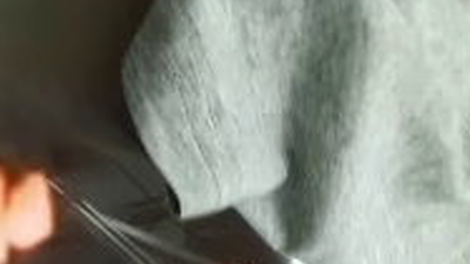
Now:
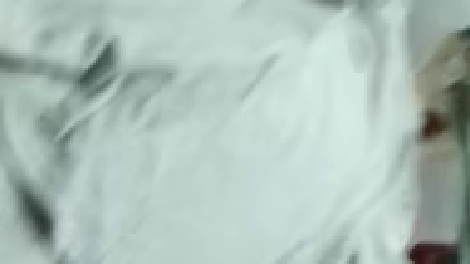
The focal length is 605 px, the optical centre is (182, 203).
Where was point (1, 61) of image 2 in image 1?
out of view
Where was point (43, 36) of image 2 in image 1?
out of view
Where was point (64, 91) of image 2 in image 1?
out of view
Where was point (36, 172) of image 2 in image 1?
out of view
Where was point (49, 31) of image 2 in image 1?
out of view
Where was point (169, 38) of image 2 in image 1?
out of view
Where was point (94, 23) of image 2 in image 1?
out of view
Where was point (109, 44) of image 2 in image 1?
out of view
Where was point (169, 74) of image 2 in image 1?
out of view
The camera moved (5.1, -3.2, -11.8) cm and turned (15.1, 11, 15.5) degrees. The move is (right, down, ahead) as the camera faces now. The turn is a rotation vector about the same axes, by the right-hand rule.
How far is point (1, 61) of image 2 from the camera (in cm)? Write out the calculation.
Match in image 1: out of view, so can't triangulate
Depth by eye ≈ 31.7 cm
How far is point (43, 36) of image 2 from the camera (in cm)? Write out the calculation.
Match in image 1: out of view, so can't triangulate
Depth by eye ≈ 33.6 cm
